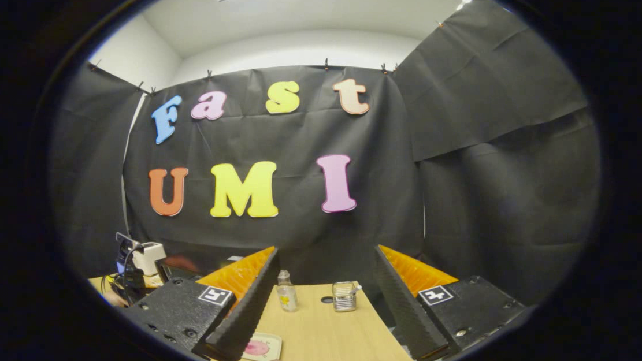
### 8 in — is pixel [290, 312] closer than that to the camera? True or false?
false

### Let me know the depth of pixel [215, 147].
The camera is 86.9 cm from pixel [215, 147].

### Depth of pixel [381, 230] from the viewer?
About 88.4 cm.

